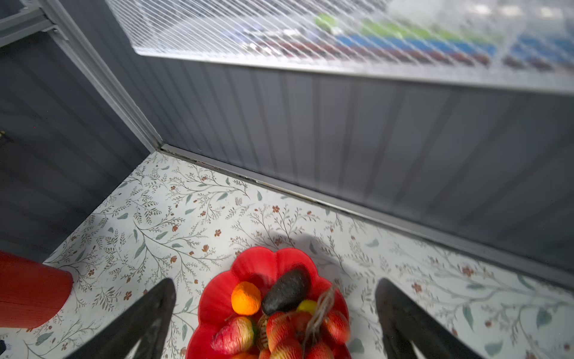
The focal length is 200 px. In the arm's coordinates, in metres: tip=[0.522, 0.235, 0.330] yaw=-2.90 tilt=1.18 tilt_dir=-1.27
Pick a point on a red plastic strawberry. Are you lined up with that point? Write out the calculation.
Red plastic strawberry: pixel (321, 347)
Going straight down, the gripper lands at: (299, 333)
Error right in the picture ≈ 0.026 m
Error up in the picture ≈ -0.013 m
Picture right, in the arm's axes = (cos(yaw), sin(yaw)) = (cos(-2.90), sin(-2.90)) = (-0.971, -0.239)
Picture up, in the arm's axes = (-sin(yaw), cos(yaw)) = (0.239, -0.971)
Move = error right × picture right + error up × picture up = 0.026 × (-0.971, -0.239) + (-0.013) × (0.239, -0.971) = (-0.028, 0.006) m
Goal = tip + move = (0.522, 0.235) + (-0.028, 0.006) = (0.494, 0.241) m
Length of the move = √((-0.028)² + 0.006²) = 0.029 m
Lined up (within 0.02 m)? 0.029 ≥ 0.02, so no
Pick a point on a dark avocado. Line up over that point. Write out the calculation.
Dark avocado: pixel (288, 293)
Going straight down, the gripper lands at: (299, 333)
Error right in the picture ≈ -0.017 m
Error up in the picture ≈ 0.055 m
Picture right, in the arm's axes = (cos(yaw), sin(yaw)) = (cos(-2.90), sin(-2.90)) = (-0.971, -0.239)
Picture up, in the arm's axes = (-sin(yaw), cos(yaw)) = (0.239, -0.971)
Move = error right × picture right + error up × picture up = -0.017 × (-0.971, -0.239) + 0.055 × (0.239, -0.971) = (0.030, -0.049) m
Goal = tip + move = (0.522, 0.235) + (0.030, -0.049) = (0.552, 0.186) m
Length of the move = √(0.030² + (-0.049)²) = 0.057 m
Lined up before moving (within 0.02 m)? 0.057 ≥ 0.02, so no
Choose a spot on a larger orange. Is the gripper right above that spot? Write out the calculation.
Larger orange: pixel (246, 296)
Going straight down, the gripper lands at: (299, 333)
Error right in the picture ≈ -0.087 m
Error up in the picture ≈ 0.053 m
Picture right, in the arm's axes = (cos(yaw), sin(yaw)) = (cos(-2.90), sin(-2.90)) = (-0.971, -0.239)
Picture up, in the arm's axes = (-sin(yaw), cos(yaw)) = (0.239, -0.971)
Move = error right × picture right + error up × picture up = -0.087 × (-0.971, -0.239) + 0.053 × (0.239, -0.971) = (0.097, -0.031) m
Goal = tip + move = (0.522, 0.235) + (0.097, -0.031) = (0.619, 0.204) m
Length of the move = √(0.097² + (-0.031)²) = 0.102 m
Lined up (within 0.02 m)? 0.102 ≥ 0.02, so no
